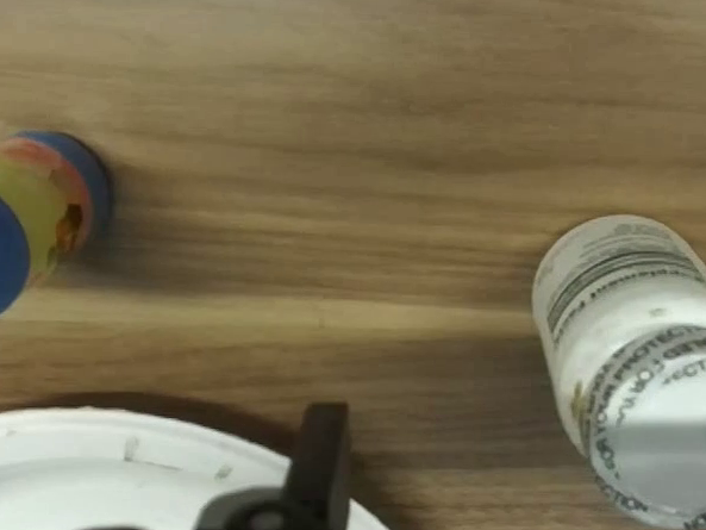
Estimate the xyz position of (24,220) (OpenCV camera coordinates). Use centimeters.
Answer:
(-7.1, -0.9, 19.6)

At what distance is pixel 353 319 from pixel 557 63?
3.52 inches

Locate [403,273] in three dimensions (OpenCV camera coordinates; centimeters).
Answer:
(1.4, 0.2, 24.4)

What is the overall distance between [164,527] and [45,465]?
45 millimetres

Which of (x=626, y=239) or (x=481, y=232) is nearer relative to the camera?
(x=626, y=239)

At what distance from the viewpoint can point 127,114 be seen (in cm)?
23.7

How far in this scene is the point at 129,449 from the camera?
245mm

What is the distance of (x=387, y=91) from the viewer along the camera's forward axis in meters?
0.228

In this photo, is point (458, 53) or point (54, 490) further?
point (54, 490)

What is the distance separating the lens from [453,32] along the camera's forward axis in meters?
0.222

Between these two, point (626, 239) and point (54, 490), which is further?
point (54, 490)

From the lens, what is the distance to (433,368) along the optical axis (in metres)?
0.253

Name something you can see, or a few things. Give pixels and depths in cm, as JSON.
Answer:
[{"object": "white bottle", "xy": [666, 392], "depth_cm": 15.8}]

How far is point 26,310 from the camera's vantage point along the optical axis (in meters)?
0.259

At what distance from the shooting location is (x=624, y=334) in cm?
17.1

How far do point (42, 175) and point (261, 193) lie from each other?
5.5 centimetres

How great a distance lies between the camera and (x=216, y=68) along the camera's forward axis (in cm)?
23.1
